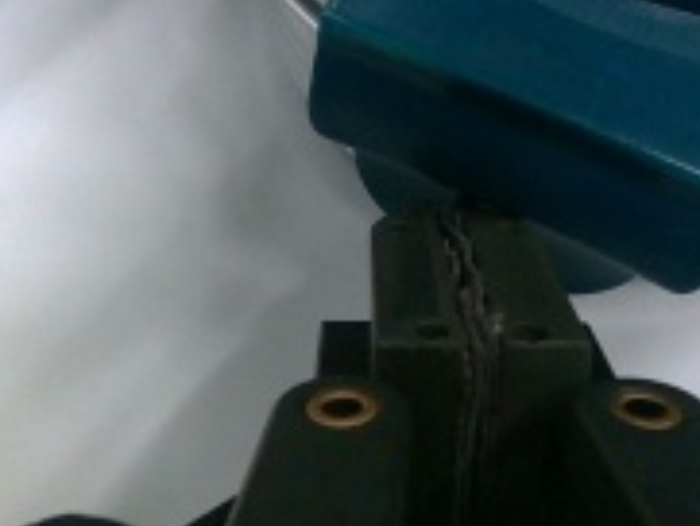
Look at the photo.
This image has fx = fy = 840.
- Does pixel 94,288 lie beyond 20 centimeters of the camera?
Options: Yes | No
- No
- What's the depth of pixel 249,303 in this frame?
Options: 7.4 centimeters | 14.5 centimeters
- 14.5 centimeters
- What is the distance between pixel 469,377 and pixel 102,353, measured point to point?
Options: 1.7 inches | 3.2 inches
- 3.2 inches
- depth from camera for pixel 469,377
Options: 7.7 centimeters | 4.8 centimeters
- 7.7 centimeters
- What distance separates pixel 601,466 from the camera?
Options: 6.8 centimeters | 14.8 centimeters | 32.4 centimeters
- 6.8 centimeters
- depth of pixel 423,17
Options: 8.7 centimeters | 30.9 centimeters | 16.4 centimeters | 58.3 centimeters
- 8.7 centimeters
